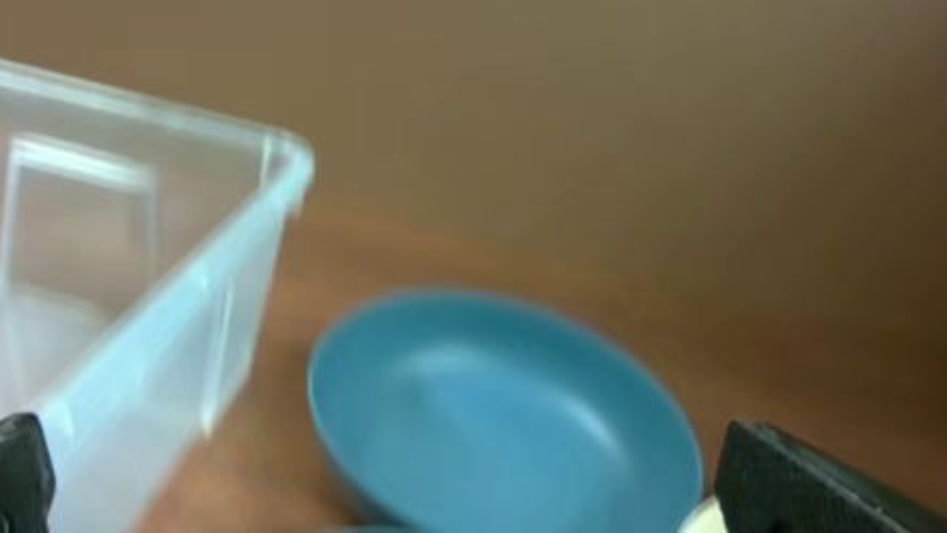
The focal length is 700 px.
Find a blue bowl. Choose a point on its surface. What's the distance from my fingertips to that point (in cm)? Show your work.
Where the fingertips would meet: at (402, 451), depth ≈ 9.5 cm
Blue bowl: at (508, 436), depth ≈ 40.0 cm
Forward = object depth - fingertip depth = 40.0 - 9.5 = 30.5 cm
Right of the fingertips ≈ 6.0 cm
Down from the fingertips ≈ 10.4 cm
Distance = √(forward² + right² + down²) = √(30.5² + 6.0² + 10.4²) = 32.8 cm
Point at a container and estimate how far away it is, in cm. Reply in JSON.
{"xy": [5, 221], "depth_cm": 41.7}
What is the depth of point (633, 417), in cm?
39.7
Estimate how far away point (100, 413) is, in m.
0.164
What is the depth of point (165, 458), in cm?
31.8
